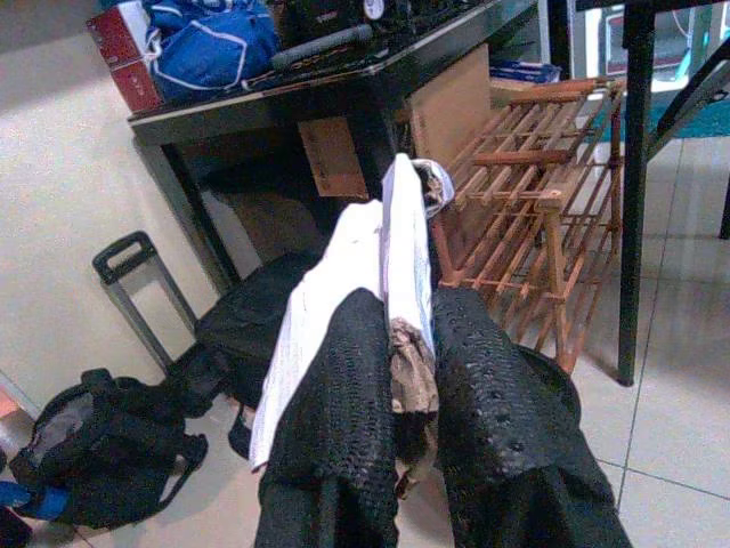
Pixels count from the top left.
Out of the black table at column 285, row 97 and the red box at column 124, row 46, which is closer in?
The black table is the nearer one.
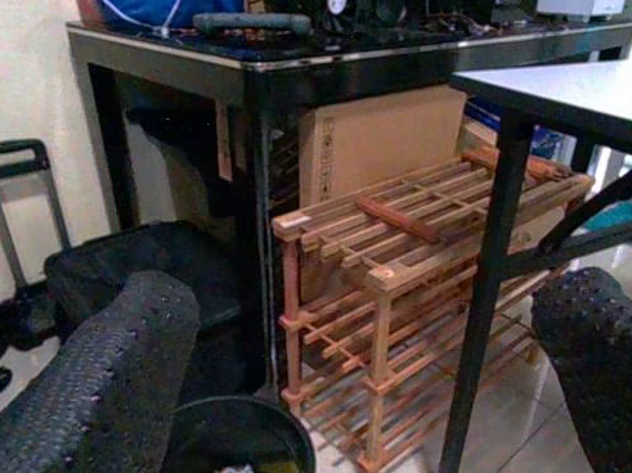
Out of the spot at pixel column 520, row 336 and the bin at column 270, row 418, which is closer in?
The bin at column 270, row 418 is the nearer one.
